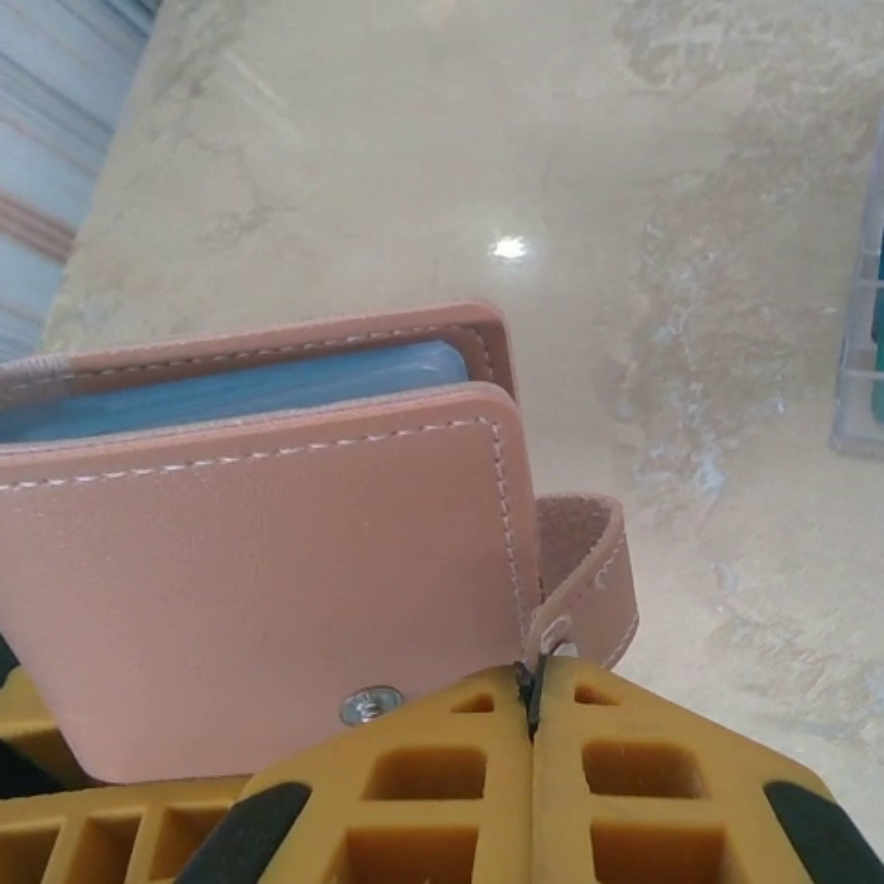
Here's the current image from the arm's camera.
- the floppy wallet offset left or right (millimeters; positive means left): 38
- Tool tip up/down in camera frame to the floppy wallet: up
- viewer distance to the floppy wallet (millimeters): 84
